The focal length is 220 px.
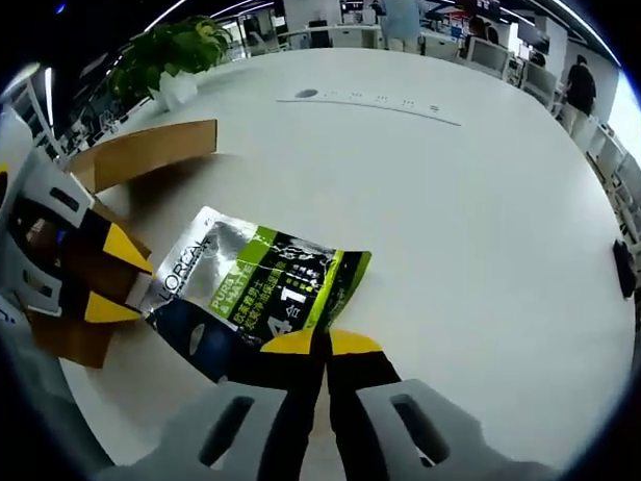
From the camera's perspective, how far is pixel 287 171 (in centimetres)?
20.3

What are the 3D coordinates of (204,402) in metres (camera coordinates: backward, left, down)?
(-0.046, 0.035, 0.050)

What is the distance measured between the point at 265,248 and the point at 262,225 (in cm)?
2.4

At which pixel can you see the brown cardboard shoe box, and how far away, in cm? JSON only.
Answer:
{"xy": [153, 154], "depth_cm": 14.3}

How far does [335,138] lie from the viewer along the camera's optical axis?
0.225m

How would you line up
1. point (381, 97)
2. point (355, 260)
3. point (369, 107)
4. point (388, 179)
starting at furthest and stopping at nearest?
point (381, 97) → point (369, 107) → point (388, 179) → point (355, 260)

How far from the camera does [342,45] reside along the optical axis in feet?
6.501

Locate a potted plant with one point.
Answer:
[174,55]

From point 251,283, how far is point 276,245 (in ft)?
0.110

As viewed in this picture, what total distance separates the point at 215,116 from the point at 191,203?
0.234 metres

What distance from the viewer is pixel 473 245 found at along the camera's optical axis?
140 mm

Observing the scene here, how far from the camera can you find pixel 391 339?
11.6cm

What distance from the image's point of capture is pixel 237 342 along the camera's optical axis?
4.83 inches

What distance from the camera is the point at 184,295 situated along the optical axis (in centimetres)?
14.3

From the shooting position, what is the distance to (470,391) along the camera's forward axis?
8.8 centimetres

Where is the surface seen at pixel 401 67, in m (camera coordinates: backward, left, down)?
(-0.398, -0.205, -0.436)

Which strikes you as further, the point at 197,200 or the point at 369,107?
the point at 369,107

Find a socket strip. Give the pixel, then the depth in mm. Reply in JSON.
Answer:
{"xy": [372, 102], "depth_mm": 272}

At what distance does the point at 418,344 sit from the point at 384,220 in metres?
0.092

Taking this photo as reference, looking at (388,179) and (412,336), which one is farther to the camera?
(388,179)
